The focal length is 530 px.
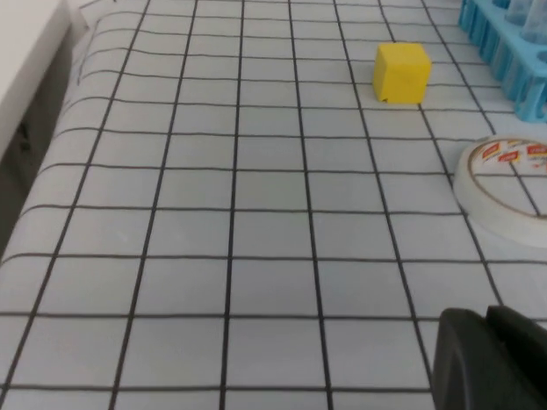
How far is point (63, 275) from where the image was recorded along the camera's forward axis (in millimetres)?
295

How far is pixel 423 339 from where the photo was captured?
0.904 ft

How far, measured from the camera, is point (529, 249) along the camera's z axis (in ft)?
1.068

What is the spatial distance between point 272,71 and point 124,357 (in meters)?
0.302

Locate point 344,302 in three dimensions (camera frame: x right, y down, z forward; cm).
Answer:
(3.9, 5.3, 29.1)

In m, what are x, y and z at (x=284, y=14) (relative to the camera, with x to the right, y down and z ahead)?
(0.012, -0.203, 0.574)

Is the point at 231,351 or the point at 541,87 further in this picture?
the point at 541,87

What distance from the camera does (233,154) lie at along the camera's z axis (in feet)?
1.265

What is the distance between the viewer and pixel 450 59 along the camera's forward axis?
512mm

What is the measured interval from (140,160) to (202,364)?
0.169m

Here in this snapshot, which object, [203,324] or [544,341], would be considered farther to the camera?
[203,324]

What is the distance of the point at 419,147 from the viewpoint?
40.1 centimetres

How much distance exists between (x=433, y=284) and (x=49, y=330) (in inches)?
8.10

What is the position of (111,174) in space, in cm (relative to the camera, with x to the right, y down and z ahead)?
(-10.9, -2.1, 36.2)

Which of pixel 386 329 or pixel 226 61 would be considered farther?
pixel 226 61

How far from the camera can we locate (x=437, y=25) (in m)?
0.573

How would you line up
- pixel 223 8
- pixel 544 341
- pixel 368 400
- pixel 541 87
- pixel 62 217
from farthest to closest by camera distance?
pixel 223 8
pixel 541 87
pixel 62 217
pixel 368 400
pixel 544 341

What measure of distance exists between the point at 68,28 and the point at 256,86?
0.276 m

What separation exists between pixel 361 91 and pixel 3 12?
363 millimetres

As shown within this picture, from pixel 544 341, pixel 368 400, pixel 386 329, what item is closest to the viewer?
pixel 544 341

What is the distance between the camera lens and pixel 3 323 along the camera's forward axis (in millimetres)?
271

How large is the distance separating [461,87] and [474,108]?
0.035 meters

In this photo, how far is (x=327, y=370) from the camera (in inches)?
10.23
